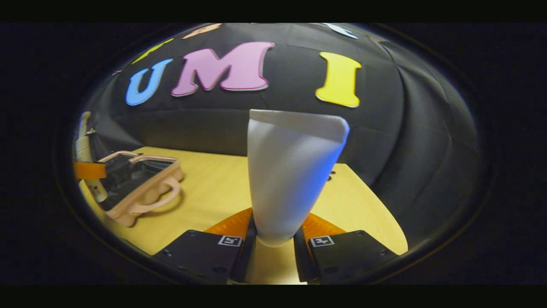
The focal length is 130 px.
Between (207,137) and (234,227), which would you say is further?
(207,137)

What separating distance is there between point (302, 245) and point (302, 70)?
0.460 meters

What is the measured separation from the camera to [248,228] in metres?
0.093

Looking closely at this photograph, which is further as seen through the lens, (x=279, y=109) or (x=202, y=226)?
(x=279, y=109)

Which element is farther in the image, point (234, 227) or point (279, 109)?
point (279, 109)

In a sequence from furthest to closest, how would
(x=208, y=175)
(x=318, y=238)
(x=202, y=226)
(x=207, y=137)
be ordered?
(x=207, y=137) → (x=208, y=175) → (x=202, y=226) → (x=318, y=238)

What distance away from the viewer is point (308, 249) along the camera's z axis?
6.3 centimetres

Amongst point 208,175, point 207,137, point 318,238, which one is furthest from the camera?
point 207,137

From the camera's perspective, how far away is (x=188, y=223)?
158 millimetres

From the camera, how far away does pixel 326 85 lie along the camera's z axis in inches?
12.27

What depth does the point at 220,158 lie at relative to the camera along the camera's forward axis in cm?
43.9

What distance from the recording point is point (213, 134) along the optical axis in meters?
0.442

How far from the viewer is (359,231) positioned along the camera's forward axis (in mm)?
66

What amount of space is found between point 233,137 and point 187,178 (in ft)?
0.782

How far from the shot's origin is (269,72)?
0.973ft

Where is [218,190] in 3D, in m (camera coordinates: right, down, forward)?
(-0.124, 0.066, 0.266)

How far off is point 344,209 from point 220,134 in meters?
0.471

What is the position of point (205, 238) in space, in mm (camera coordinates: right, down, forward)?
(-46, 57, 62)

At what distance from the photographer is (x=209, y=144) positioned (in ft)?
1.535

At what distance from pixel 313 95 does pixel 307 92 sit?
0.021m

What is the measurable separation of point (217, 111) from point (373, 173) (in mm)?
789

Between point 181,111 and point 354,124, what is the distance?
0.686 m

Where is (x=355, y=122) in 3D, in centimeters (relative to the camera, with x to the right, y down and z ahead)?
(30.6, -17.7, 38.2)
